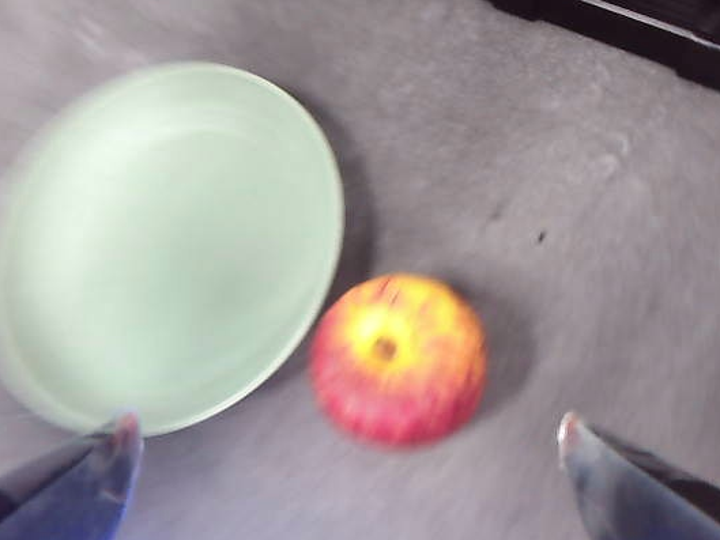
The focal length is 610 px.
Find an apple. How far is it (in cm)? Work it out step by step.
Location: (399, 357)
Endpoints: (311, 359), (486, 359)
Span in the image = 486 - 311 = 175 px
Actual span ≈ 6.9 cm
Distance = focal length · actual span / span in the image = 610 · 6.9 / 175 = 24.1 cm
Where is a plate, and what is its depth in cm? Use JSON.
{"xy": [159, 240], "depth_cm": 34.4}
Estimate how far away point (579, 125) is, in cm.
30.4
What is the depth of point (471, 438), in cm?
27.9
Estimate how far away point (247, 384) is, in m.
0.289
